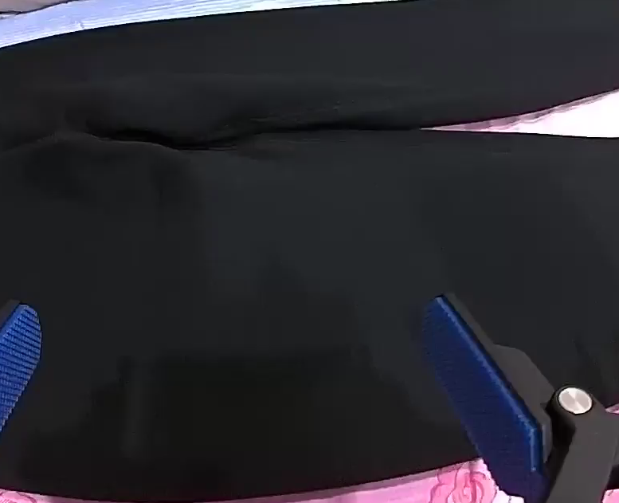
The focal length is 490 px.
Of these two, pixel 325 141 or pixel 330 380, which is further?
pixel 325 141

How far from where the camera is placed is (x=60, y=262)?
0.683 feet

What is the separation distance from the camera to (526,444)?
0.249 feet

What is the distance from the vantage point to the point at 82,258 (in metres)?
0.210

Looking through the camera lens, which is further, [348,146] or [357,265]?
[348,146]

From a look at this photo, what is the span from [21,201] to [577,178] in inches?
11.88

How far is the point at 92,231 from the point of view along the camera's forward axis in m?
0.219

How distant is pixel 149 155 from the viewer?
0.808 ft

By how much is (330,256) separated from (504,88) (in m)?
0.168

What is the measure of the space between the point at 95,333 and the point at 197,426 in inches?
2.37

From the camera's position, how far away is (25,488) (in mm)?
155

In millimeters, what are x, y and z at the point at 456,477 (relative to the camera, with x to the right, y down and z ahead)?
(59, 88, 170)

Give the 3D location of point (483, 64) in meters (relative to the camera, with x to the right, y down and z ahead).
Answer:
(0.120, -0.118, 0.294)

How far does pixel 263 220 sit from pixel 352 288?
5.3cm

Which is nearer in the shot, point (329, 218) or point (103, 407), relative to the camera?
point (103, 407)

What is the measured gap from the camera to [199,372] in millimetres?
183

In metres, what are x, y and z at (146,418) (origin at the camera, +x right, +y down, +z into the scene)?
(-0.059, 0.066, 0.172)

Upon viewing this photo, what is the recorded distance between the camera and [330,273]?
0.686ft

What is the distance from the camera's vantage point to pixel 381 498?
16.8 centimetres

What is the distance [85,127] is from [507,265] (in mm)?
240

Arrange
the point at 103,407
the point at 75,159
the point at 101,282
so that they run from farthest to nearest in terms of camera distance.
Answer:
the point at 75,159 > the point at 101,282 > the point at 103,407

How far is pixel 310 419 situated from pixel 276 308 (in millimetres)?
49

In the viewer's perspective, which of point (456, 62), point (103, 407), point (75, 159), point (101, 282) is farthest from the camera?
point (456, 62)
